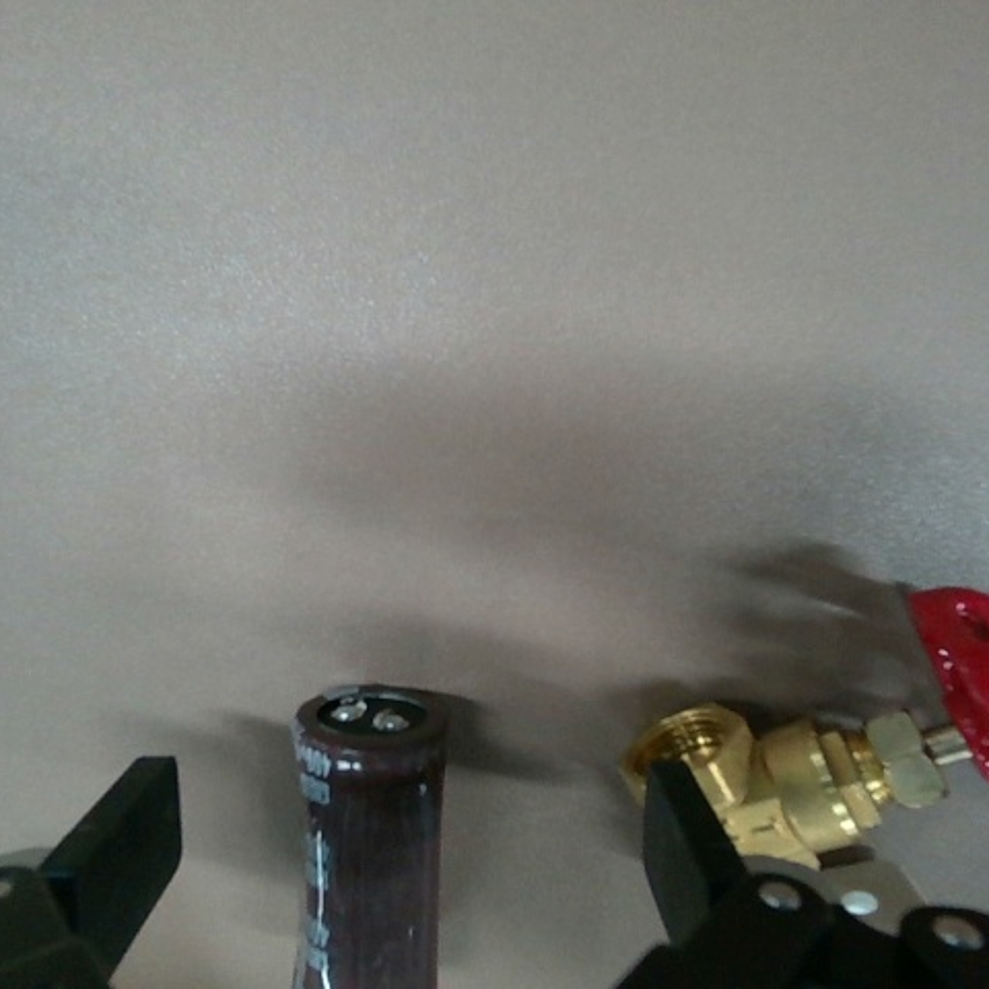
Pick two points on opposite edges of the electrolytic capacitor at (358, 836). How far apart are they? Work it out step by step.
True size ≈ 2.4 cm
Opposite edges: (305, 836), (439, 836)
Size in the image = 439 − 305 = 134 px
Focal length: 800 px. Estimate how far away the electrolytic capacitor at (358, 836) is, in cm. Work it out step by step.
Depth = focal length × true size / size in the image = 800 × 2.4 / 134 = 14.3 cm
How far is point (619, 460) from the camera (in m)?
0.16
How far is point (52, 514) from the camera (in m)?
0.16
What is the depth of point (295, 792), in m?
0.17
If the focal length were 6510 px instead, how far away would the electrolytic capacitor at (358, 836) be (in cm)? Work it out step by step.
Depth = focal length × true size / size in the image = 6510 × 2.4 / 134 = 116.6 cm
